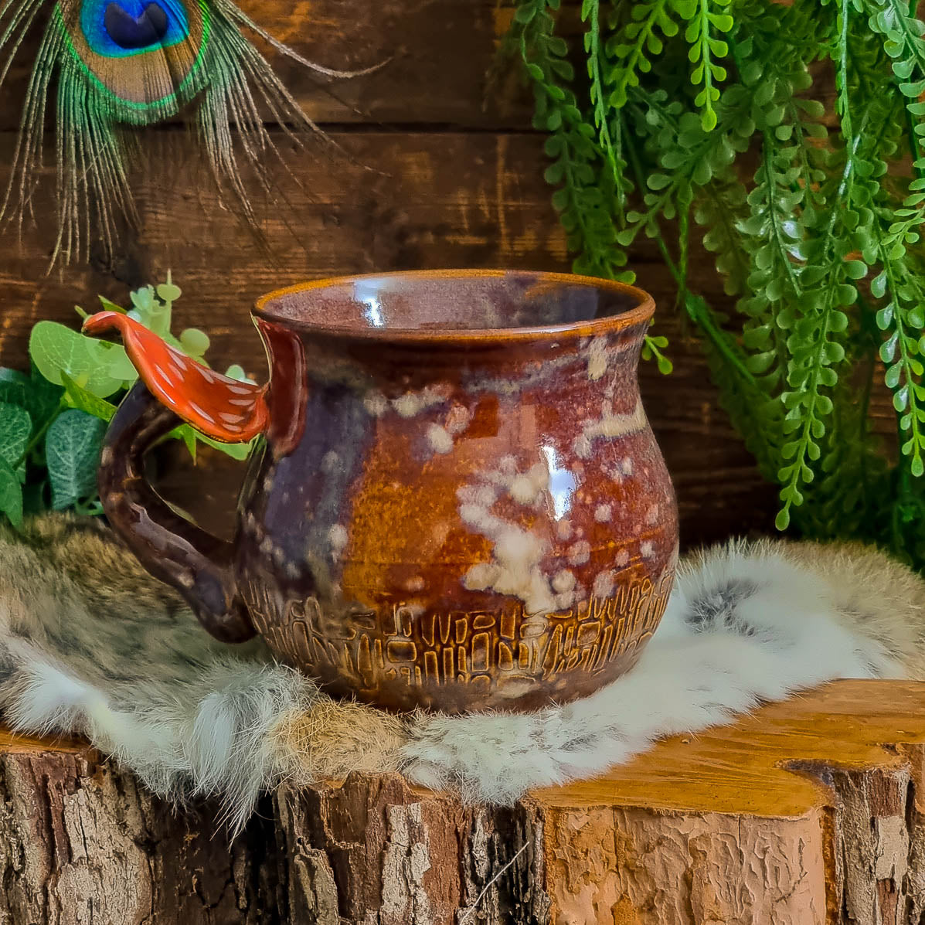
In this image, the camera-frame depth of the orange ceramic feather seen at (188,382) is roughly 371 mm.
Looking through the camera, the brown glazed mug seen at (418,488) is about 347 mm away.
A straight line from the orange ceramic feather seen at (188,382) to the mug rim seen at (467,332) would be 74 mm long.
